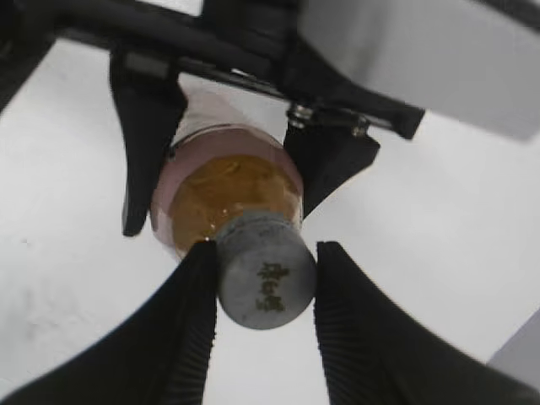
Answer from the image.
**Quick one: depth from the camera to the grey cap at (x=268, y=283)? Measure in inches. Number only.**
4.2

